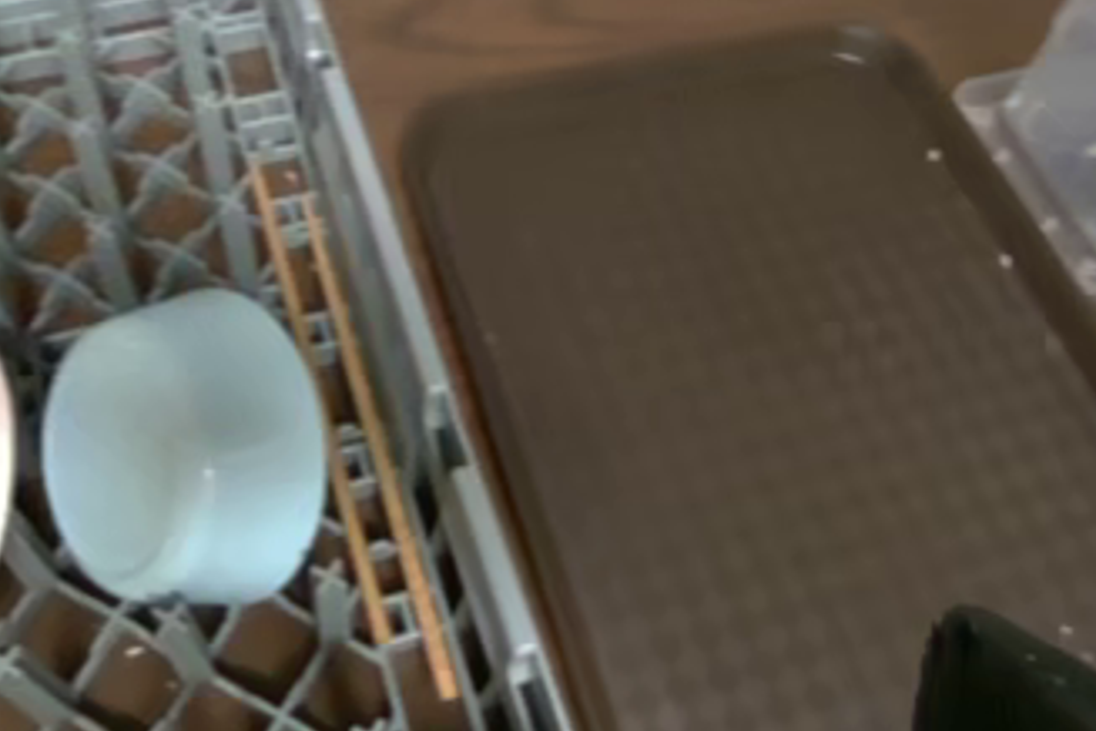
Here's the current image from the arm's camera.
For my lab report, what is the width of the small white cup at pixel (182, 404), in cm? Answer: About 10.2 cm
